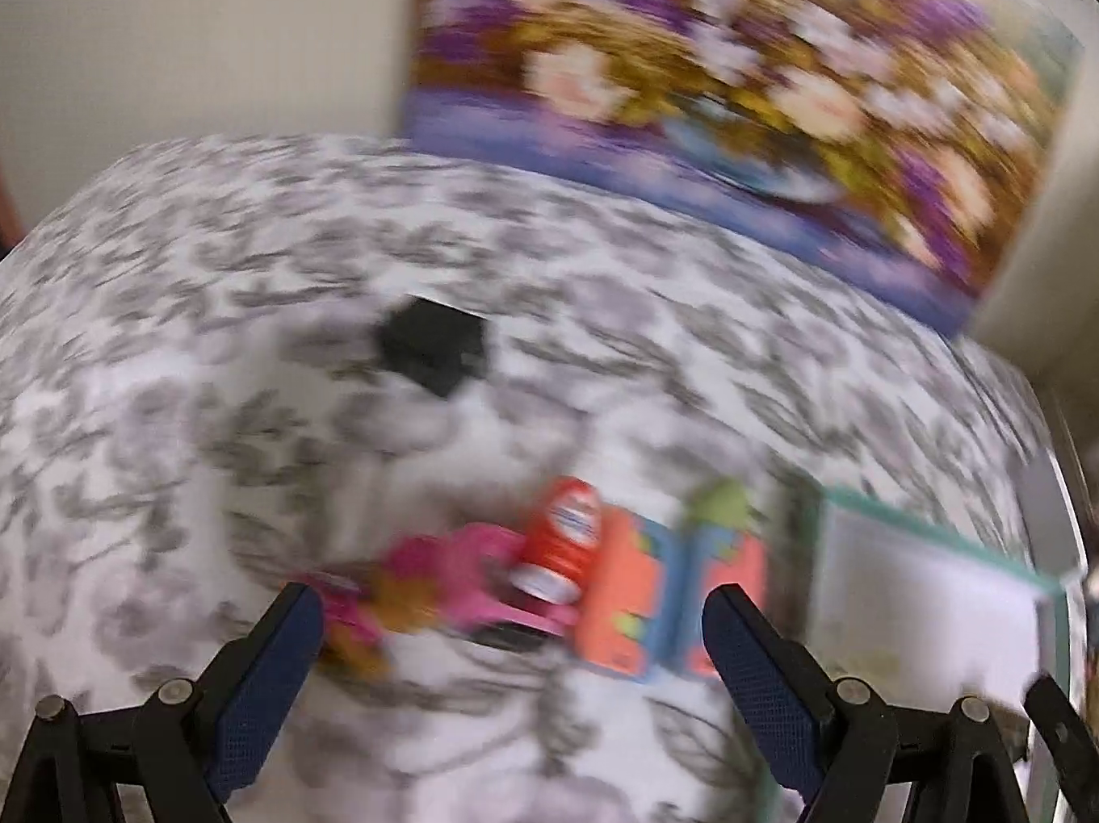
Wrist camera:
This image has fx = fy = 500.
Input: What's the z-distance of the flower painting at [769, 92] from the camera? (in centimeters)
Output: ~27.8 cm
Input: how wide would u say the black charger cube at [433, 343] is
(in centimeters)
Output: ~6.2 cm
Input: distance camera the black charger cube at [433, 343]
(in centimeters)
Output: ~24.6 cm
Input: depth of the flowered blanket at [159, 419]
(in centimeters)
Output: ~24.2 cm
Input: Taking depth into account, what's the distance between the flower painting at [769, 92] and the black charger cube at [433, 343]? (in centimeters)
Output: ~33.9 cm
